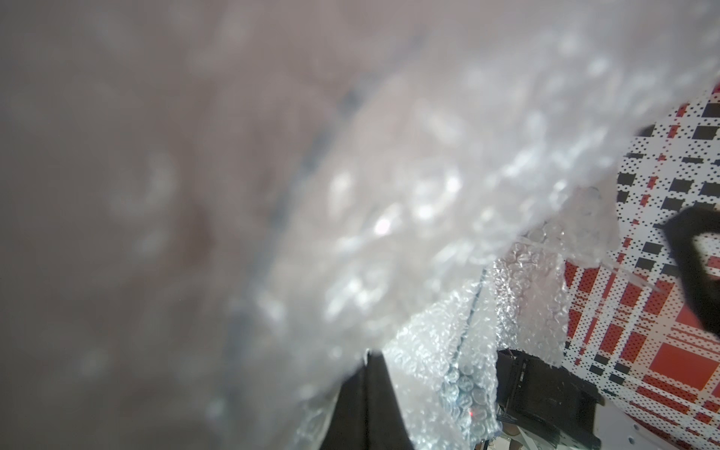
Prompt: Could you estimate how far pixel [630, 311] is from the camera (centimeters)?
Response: About 50.1 centimeters

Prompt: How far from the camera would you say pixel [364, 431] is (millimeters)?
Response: About 62 millimeters

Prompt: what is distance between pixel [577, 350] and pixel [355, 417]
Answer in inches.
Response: About 29.0 inches

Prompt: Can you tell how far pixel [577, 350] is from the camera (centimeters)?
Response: About 56.9 centimeters

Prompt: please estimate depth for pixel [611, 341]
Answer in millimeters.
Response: About 529 millimeters

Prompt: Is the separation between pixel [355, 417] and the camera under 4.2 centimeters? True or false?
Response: False

